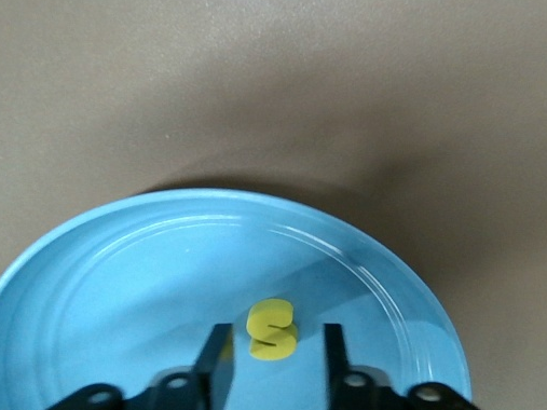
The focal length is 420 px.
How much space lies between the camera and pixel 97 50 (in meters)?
0.151

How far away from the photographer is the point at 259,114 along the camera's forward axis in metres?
0.154

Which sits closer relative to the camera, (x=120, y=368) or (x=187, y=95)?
(x=187, y=95)

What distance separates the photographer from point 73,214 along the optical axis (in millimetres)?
173

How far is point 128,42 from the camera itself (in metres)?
0.149

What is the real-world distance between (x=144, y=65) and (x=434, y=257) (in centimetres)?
13.4

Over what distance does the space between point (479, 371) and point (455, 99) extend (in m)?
0.123

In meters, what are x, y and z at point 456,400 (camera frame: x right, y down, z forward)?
(0.047, 0.050, 0.105)

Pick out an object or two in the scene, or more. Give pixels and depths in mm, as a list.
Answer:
- blue plate [84, 292]: 175 mm

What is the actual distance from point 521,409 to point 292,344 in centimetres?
11.7

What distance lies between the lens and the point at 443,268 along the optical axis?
0.169 m

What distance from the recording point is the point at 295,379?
18.5 cm

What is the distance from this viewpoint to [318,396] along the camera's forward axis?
187 mm

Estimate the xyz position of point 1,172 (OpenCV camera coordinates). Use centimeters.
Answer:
(-10.5, -1.3, 16.9)

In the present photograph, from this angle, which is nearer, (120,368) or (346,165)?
(346,165)

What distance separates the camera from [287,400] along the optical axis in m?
0.189

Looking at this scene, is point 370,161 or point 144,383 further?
point 144,383

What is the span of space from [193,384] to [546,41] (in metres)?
0.162
